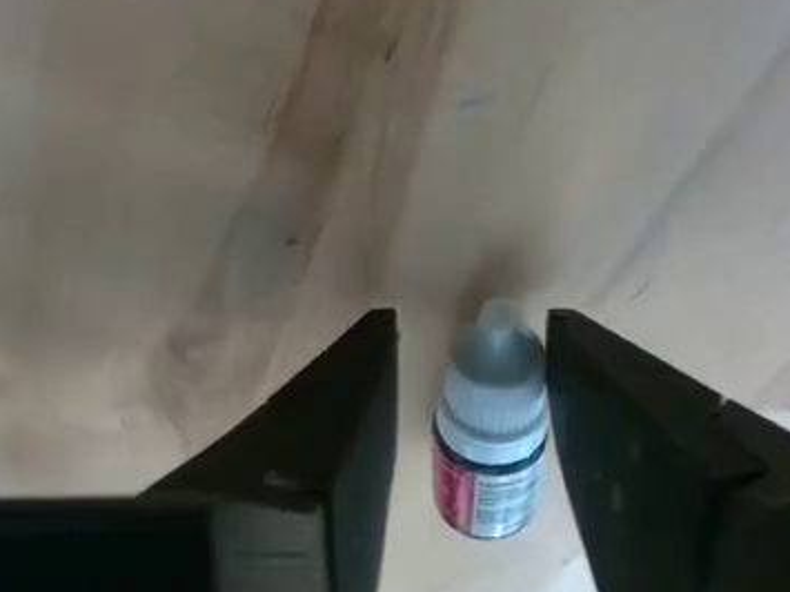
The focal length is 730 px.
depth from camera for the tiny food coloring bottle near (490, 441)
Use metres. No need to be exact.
About 0.11 m
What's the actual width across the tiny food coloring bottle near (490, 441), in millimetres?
About 17 mm
